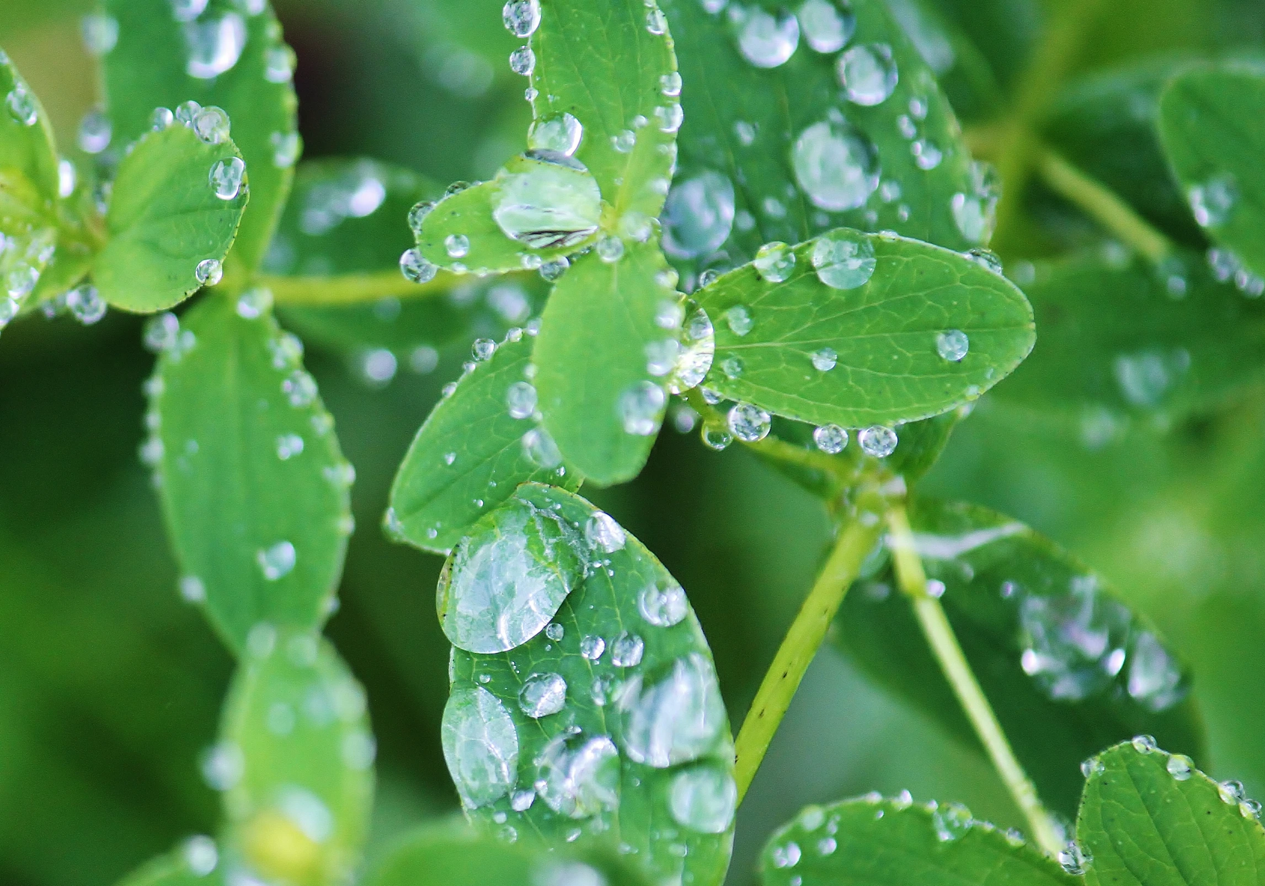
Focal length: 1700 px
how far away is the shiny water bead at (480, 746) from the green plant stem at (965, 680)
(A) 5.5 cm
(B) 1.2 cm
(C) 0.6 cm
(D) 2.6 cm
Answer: (D) 2.6 cm
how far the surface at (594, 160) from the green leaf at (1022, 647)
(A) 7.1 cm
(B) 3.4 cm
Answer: (B) 3.4 cm
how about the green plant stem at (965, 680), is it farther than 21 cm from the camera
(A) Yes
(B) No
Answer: (B) No
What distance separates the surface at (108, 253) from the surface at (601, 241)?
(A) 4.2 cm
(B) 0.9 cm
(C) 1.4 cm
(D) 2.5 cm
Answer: (D) 2.5 cm
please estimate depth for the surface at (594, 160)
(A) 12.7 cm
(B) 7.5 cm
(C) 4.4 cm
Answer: (B) 7.5 cm
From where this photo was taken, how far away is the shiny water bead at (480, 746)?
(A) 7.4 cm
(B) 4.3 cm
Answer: (A) 7.4 cm
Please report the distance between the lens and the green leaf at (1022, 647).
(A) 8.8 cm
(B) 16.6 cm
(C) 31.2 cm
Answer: (A) 8.8 cm
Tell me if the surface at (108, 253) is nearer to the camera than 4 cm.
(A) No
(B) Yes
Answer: (A) No
